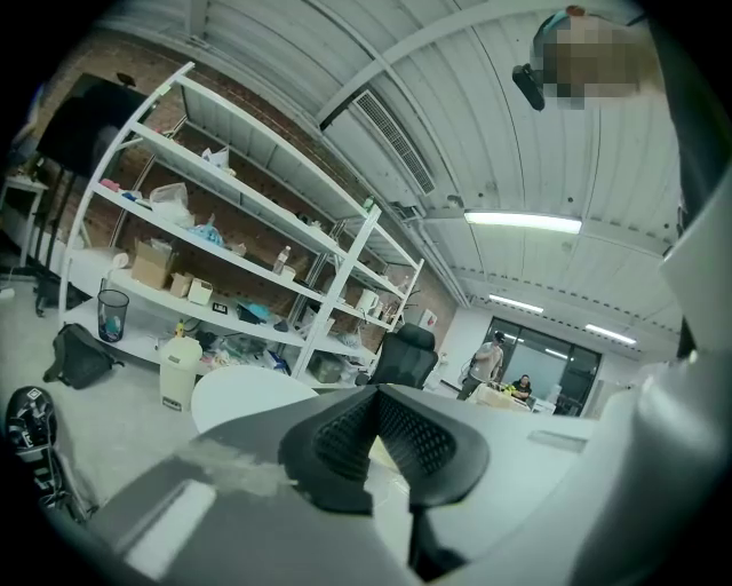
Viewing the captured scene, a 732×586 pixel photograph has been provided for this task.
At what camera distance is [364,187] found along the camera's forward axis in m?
2.001

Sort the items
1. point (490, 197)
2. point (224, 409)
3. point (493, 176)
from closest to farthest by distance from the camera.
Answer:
point (224, 409), point (493, 176), point (490, 197)

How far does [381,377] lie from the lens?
1.355m

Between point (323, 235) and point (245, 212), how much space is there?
2.779 ft

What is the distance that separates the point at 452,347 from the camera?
4.606 meters

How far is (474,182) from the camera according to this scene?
5.107 ft

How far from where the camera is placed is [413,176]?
61.34 inches

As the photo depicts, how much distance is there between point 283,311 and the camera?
176.1cm

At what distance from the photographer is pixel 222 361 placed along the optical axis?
1019 millimetres

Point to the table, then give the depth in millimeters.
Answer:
(246, 393), 468 millimeters

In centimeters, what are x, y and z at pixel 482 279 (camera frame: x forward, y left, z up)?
(323.0, -231.9, 34.0)

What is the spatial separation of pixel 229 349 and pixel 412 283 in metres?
2.017

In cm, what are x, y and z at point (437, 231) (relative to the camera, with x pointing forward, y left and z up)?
(278.3, -115.7, 111.7)

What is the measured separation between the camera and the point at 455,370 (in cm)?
429.5

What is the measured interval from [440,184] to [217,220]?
7.936 feet

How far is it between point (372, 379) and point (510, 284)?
3.304 meters

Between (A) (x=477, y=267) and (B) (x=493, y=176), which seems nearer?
(B) (x=493, y=176)

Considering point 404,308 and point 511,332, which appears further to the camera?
point 511,332
